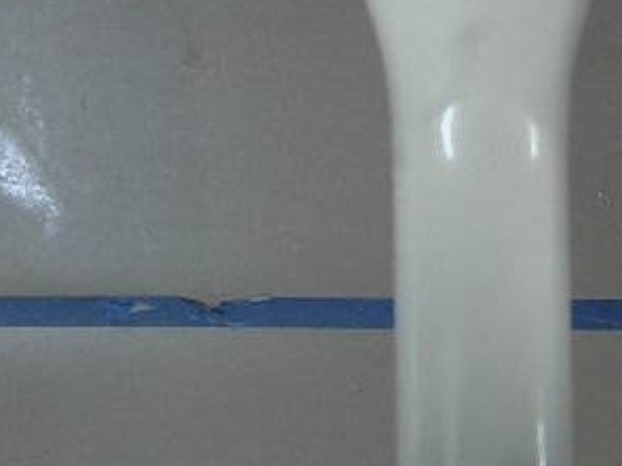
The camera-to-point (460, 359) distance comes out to 12.5cm.
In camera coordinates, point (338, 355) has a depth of 30.4cm.
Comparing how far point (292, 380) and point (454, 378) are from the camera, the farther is point (292, 380).
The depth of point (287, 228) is 29.1cm.
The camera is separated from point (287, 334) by 30.3cm.
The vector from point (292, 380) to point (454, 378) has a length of 18.7cm.
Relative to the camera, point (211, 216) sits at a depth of 29.1cm.
